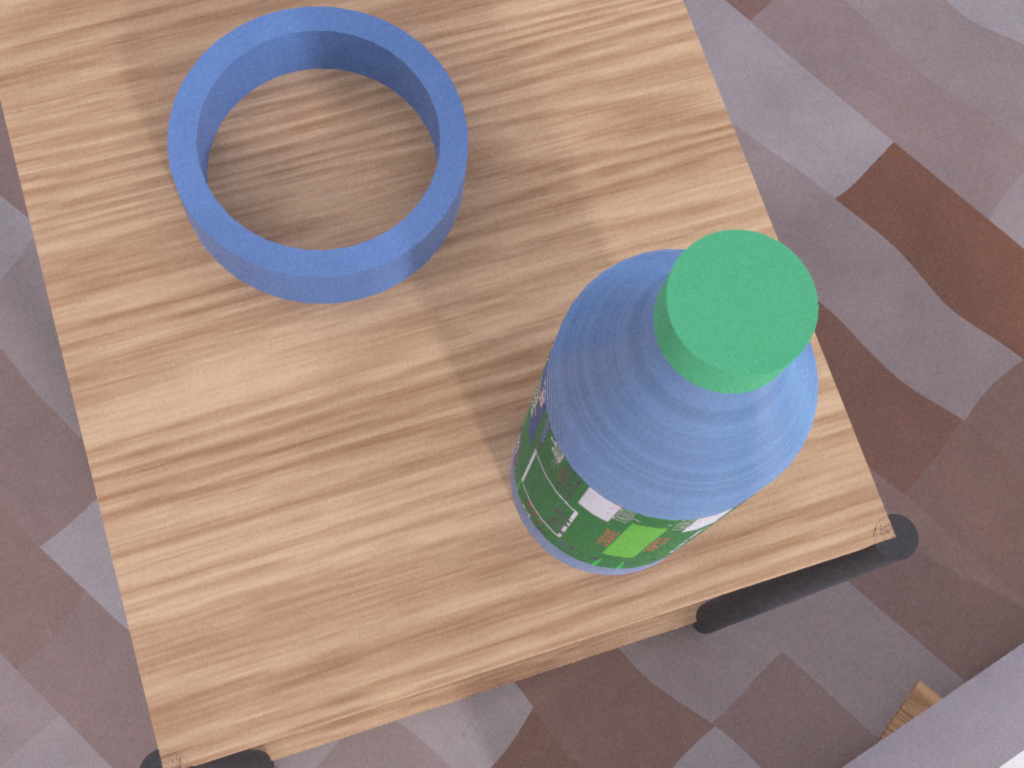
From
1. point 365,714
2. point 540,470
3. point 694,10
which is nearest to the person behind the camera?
point 540,470

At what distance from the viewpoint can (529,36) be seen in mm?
447

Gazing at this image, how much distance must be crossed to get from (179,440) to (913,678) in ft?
1.409

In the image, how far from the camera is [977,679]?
2.139ft

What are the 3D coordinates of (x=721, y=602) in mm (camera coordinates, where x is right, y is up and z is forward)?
(98, -102, 599)

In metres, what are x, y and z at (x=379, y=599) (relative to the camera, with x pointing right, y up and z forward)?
(-0.040, -0.065, 0.389)

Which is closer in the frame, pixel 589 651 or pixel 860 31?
pixel 589 651

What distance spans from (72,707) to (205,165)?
12.88 inches

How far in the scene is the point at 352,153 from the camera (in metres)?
0.429

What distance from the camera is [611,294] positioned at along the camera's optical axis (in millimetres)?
286

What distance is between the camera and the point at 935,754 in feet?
1.830

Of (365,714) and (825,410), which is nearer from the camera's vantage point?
(825,410)

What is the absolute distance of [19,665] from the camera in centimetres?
62.6

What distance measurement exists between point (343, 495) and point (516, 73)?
15.8 centimetres

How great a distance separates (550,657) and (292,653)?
27.5cm

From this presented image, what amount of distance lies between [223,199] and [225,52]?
47mm

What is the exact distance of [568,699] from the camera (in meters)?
0.644

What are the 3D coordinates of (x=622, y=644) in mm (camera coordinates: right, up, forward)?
(55, -131, 643)

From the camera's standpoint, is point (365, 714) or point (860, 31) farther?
point (860, 31)

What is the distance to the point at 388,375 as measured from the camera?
409 millimetres

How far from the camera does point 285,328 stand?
1.346ft

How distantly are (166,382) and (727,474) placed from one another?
0.198 meters

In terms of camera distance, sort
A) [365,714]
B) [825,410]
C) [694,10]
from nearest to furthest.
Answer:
[825,410], [365,714], [694,10]
